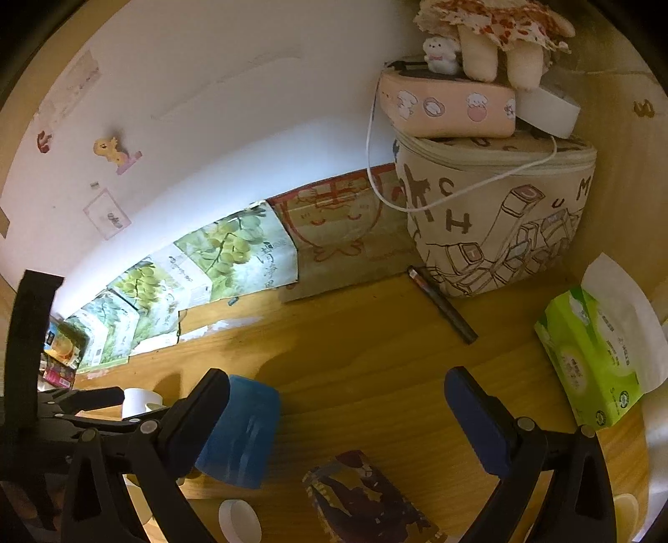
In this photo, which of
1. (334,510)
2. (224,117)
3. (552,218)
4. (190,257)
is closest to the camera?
(334,510)

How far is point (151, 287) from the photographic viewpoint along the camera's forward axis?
1.210ft

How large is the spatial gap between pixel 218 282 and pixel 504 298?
1.315 ft

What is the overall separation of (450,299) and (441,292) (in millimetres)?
12

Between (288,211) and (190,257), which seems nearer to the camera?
(288,211)

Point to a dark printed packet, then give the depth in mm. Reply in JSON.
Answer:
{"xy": [363, 497], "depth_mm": 130}

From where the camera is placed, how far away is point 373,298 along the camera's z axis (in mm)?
291

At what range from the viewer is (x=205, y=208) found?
0.281m

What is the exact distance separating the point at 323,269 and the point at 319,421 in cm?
18.7

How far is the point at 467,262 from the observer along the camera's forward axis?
211mm

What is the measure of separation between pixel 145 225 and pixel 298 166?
0.231m

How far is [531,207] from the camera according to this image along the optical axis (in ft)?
0.534

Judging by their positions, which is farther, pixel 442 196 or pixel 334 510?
pixel 442 196

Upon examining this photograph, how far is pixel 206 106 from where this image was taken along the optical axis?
0.184 meters

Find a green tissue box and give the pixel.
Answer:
(588, 354)

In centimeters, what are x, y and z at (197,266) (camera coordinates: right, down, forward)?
(-21.8, -4.4, 35.5)

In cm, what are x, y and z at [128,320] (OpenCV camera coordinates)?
(-44.3, 5.2, 41.0)

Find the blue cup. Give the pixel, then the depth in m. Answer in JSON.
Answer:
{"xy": [241, 435], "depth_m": 0.190}

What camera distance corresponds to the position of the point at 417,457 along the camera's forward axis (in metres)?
0.183

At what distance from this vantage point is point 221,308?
1.149 ft
